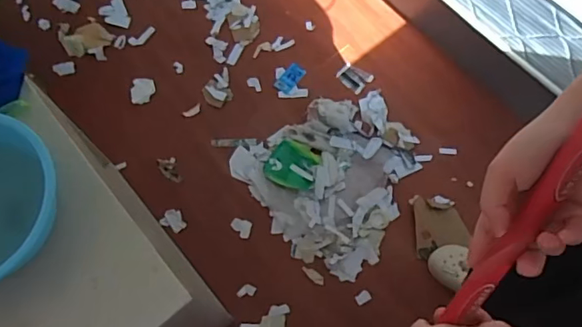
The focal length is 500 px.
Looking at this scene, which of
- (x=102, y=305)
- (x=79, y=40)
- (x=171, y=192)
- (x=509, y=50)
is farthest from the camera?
(x=79, y=40)

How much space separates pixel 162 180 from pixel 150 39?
46.4 cm

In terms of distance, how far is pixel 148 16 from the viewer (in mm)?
1536

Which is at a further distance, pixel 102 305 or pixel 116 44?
pixel 116 44

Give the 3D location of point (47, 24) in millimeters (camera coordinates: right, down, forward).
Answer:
(-734, -418, 1528)

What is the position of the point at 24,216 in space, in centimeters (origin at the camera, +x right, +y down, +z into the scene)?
(-37.6, 7.4, 71.6)

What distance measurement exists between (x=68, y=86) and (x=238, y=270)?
72.3 cm

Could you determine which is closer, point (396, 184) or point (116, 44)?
point (396, 184)

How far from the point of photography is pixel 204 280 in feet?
4.091

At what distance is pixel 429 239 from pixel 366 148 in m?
0.284

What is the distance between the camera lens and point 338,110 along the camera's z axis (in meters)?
1.328

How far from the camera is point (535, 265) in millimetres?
393

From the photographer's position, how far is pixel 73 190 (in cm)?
80.2

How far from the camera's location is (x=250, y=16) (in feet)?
5.033

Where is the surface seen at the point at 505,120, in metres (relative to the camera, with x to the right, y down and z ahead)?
(0.587, -0.116, 1.377)

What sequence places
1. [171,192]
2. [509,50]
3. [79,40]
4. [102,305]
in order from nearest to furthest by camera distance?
[102,305] < [509,50] < [171,192] < [79,40]

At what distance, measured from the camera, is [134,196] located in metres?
1.316

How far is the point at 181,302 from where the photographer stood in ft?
2.315

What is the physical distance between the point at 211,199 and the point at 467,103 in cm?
75.6

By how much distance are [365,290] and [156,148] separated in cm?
66.1

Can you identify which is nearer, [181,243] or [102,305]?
[102,305]

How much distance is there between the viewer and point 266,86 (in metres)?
1.446

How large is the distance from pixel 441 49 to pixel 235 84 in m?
0.613
